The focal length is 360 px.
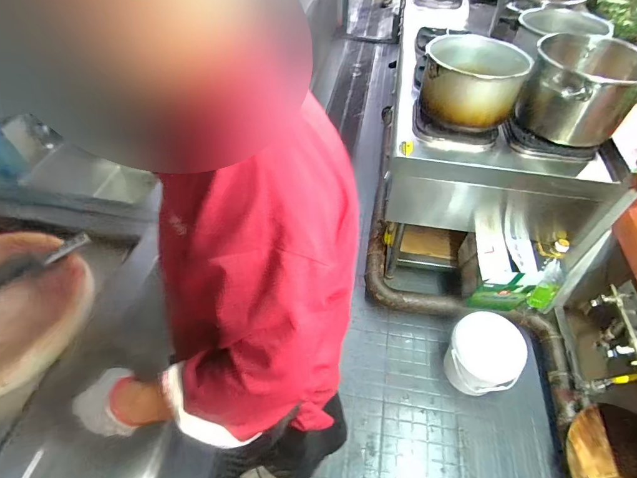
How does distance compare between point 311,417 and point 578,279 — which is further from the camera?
point 578,279

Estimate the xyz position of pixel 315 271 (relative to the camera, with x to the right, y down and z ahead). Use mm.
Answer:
(-2, 32, 352)

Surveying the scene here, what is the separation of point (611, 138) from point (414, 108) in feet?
2.36

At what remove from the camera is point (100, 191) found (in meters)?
1.36

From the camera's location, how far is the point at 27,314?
834mm

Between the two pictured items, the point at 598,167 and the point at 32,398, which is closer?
the point at 32,398

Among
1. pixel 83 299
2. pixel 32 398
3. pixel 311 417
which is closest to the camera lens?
pixel 311 417

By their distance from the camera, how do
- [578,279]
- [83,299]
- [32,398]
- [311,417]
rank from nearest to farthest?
1. [311,417]
2. [32,398]
3. [83,299]
4. [578,279]

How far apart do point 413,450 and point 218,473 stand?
72.9cm

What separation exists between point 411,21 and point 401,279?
1.47 metres

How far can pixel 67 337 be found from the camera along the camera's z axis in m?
0.85

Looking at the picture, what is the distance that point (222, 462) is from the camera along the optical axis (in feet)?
4.43

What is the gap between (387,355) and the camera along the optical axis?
1.63m

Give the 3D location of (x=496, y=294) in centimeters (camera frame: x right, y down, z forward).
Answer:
(72.1, 22.5, 142.0)

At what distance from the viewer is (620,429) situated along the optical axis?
1.27 metres

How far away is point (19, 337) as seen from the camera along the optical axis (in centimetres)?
80.7

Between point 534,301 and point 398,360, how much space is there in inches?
24.96

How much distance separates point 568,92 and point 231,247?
47.68 inches

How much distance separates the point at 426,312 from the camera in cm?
162.0

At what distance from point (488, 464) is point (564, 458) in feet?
0.84

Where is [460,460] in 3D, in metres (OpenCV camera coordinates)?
(0.538, 0.832, 1.337)

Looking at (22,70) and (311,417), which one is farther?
(22,70)

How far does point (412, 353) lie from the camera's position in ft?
5.30
